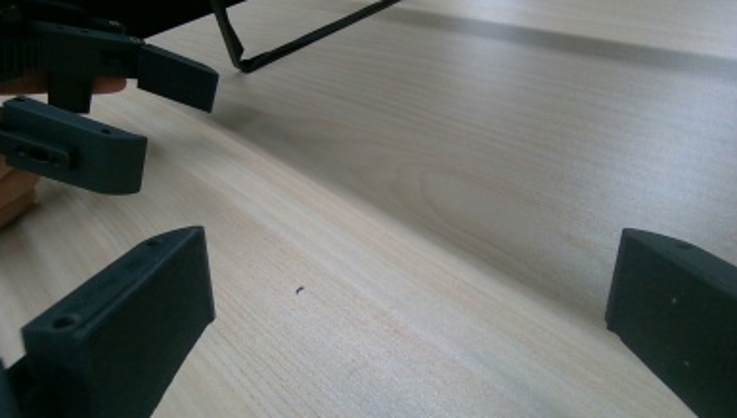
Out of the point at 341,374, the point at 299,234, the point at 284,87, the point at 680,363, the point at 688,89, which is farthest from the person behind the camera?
the point at 284,87

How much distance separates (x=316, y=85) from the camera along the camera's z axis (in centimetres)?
31.0

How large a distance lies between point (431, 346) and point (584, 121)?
167mm

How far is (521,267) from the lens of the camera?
0.548ft

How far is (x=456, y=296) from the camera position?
161 millimetres

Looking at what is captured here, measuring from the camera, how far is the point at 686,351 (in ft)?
0.221

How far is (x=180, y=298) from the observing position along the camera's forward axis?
8.1cm

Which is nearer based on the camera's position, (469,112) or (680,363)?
(680,363)

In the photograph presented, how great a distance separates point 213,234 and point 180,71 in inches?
4.74

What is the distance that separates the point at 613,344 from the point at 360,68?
257 millimetres

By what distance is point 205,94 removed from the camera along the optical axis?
26.8cm

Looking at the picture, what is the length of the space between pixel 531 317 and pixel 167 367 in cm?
12.2

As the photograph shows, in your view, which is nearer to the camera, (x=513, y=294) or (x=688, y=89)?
(x=513, y=294)

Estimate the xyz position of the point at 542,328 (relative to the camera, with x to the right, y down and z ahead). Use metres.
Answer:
(0.062, 0.042, 0.146)

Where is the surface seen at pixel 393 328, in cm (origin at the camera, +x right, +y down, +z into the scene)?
(0.9, 4.4, 15.3)

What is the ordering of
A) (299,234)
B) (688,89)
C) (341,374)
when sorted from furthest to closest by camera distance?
(688,89)
(299,234)
(341,374)

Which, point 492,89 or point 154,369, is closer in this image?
point 154,369

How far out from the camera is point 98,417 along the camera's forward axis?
6.0 centimetres

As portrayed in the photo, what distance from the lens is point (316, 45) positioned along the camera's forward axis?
37.3 centimetres

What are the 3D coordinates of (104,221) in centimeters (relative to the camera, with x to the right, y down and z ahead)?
(-14.2, 0.7, 22.3)

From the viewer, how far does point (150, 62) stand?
0.260 metres

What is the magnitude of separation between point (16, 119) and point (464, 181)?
195 millimetres
